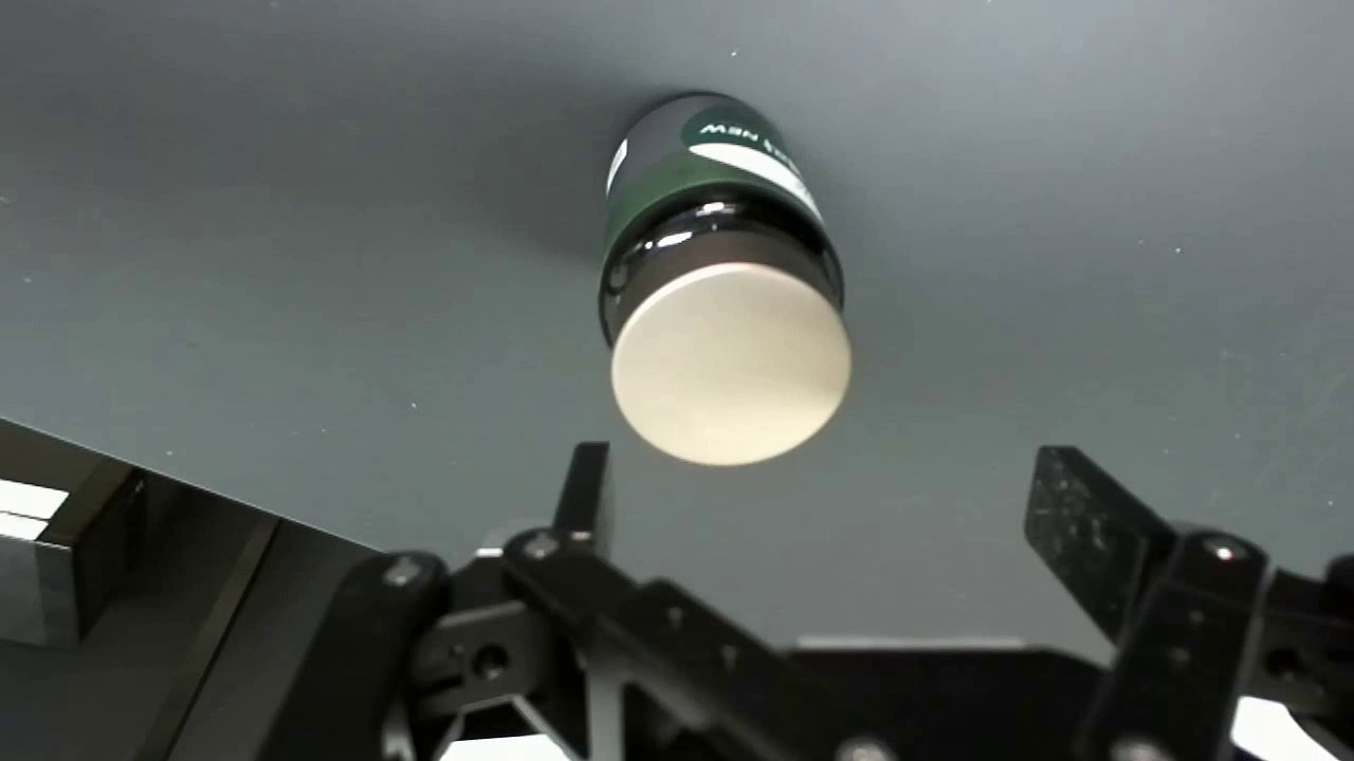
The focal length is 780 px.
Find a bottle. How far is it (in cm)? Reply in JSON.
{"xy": [725, 285], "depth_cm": 16.5}
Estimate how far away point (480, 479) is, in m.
0.35
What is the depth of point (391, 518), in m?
0.36
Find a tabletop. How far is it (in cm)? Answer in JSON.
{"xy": [1058, 211], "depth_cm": 28.6}
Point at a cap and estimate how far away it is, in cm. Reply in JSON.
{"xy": [729, 370], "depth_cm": 17.5}
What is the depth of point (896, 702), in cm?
8.6
